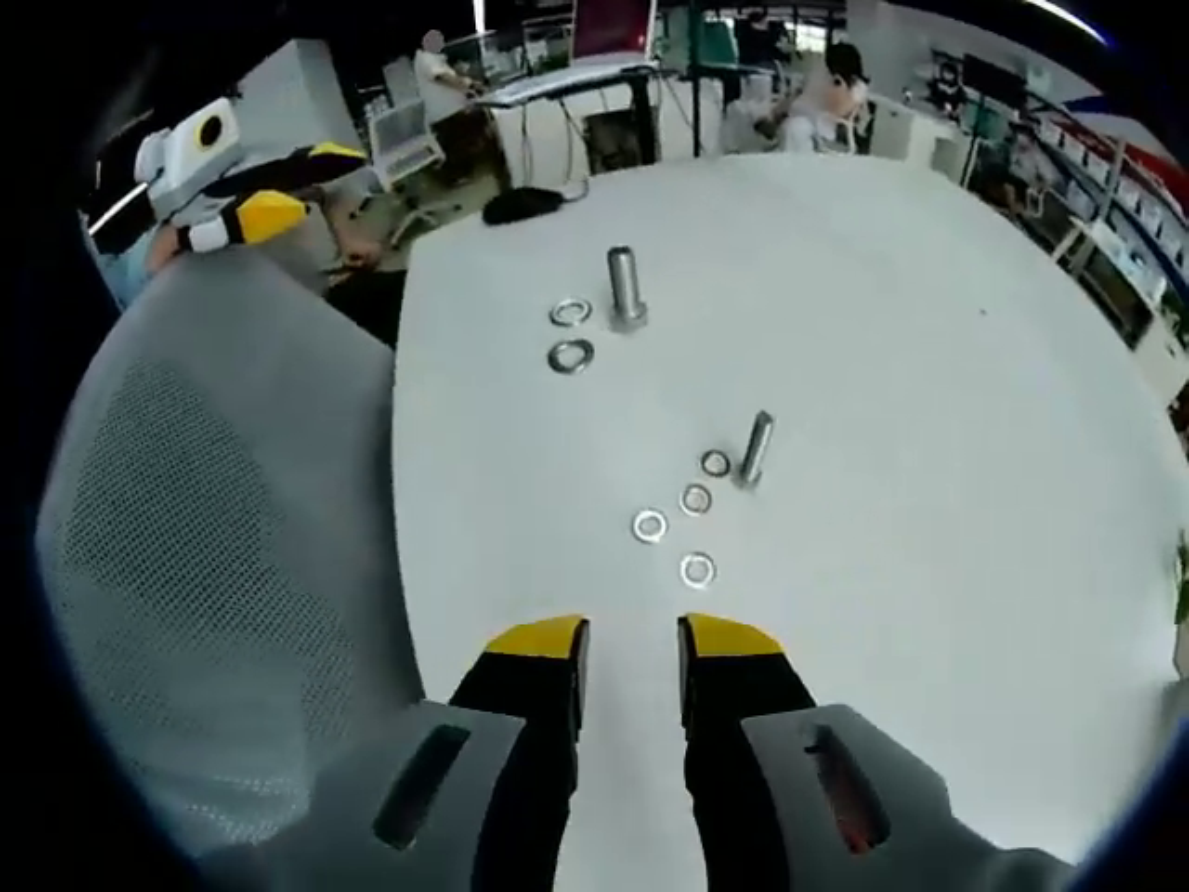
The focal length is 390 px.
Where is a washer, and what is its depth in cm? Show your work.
Location: (563, 363)
Opposite edges: (550, 366), (592, 345)
Apparent span = sqrt((592 - 550)^2 + (366 - 345)^2) = 47 px
Physical span: about 3.4 cm
Depth = focal length * physical span / apparent span = 390 * 3.4 / 47 = 28.2 cm
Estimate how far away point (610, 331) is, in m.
0.294
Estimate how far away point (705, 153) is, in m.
1.678
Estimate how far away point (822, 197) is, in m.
0.416
